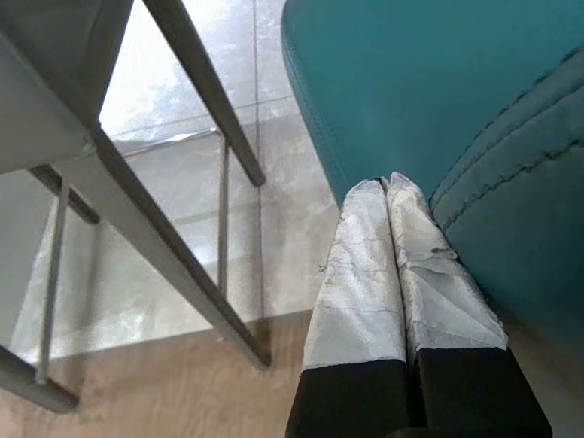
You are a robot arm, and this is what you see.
Query: which of the surface at column 278, row 146 and the surface at column 52, row 68 does the camera see from farther away
Answer in a sentence.
Result: My answer is the surface at column 278, row 146.
Query: Guess how far the surface at column 217, row 360 is from the lens. Answer in centimetres. Tell me briefly.
Result: Approximately 88.7 cm.
Query: I'm trying to tell which is farther from the camera, the surface at column 254, row 138 or the surface at column 45, row 319. Answer in a sentence.
Result: The surface at column 254, row 138 is deeper.
Query: The surface at column 88, row 29 or the surface at column 200, row 116: which one is nearer the camera? Reply in plain English.
Result: The surface at column 88, row 29, by the look of it.
Query: For the log: distance between the surface at column 45, row 319 and the surface at column 88, row 29 (centimetres)? Tell me briefly.
Result: Around 55.6 cm, point to point.
Query: Can you estimate how far the surface at column 278, row 146 is from the surface at column 217, row 360 (centimetres)? Tell me briefly.
Result: Estimated: 52.2 cm.
